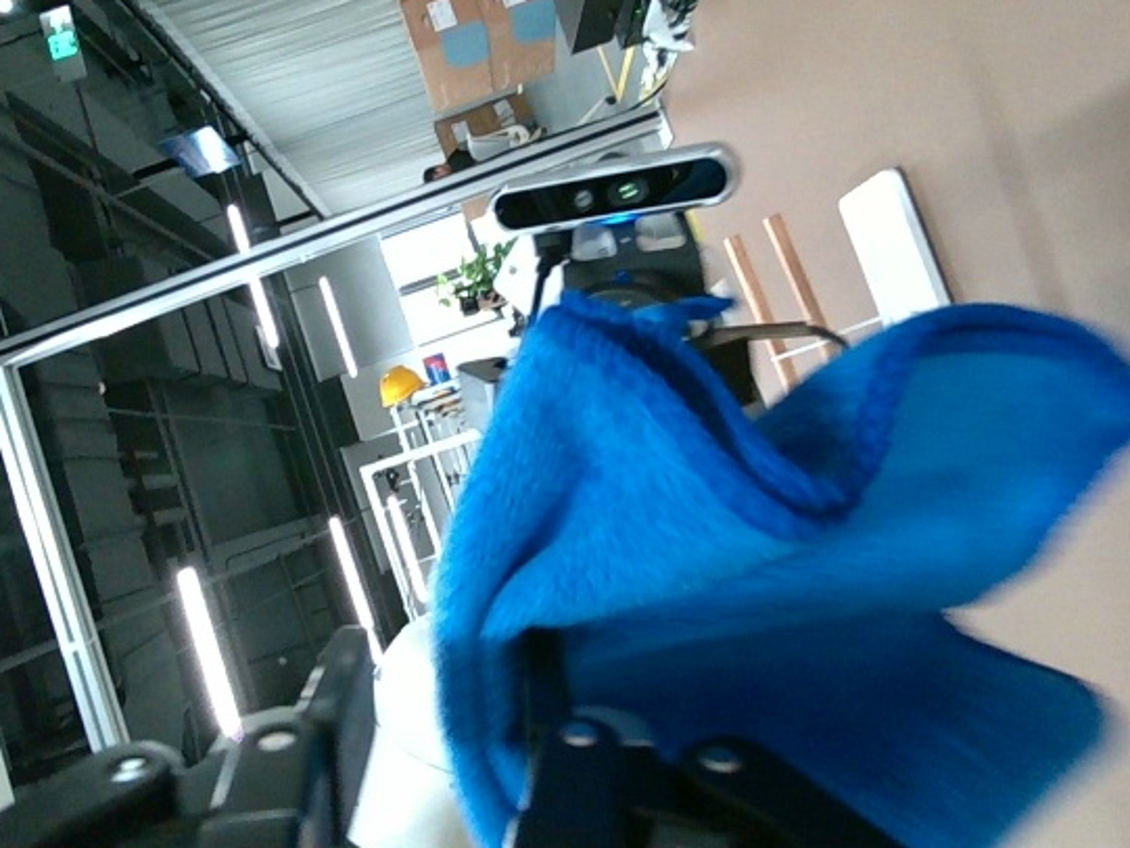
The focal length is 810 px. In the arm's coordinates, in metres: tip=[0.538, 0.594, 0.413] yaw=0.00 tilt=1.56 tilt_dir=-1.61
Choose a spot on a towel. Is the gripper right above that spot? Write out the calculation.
Towel: at (740, 577)
Spot straight below the gripper: right of the picture
Error right in the picture ≈ -0.009 m
Error up in the picture ≈ 0.021 m
Picture right, in the arm's axes = (cos(yaw), sin(yaw)) = (cos(0.00), sin(0.00)) = (1.000, 0.000)
Picture up, in the arm's axes = (-sin(yaw), cos(yaw)) = (0.000, 1.000)
Move = error right × picture right + error up × picture up = -0.009 × (1.000, 0.000) + 0.021 × (0.000, 1.000) = (-0.009, 0.021) m
New position = tip + move = (0.538, 0.594) + (-0.009, 0.021) = (0.529, 0.615) m
Length of the move = √((-0.009)² + 0.021²) = 0.023 m
Lined up (within 0.02 m)? 0.023 ≥ 0.02, so no
